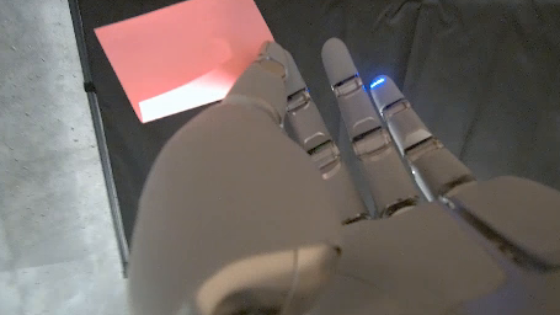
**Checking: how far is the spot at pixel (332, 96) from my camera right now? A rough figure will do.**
About 19 inches.

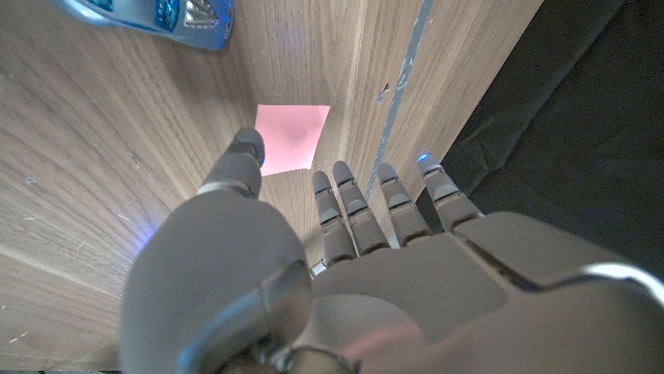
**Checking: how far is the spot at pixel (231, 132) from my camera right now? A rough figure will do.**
About 7 inches.

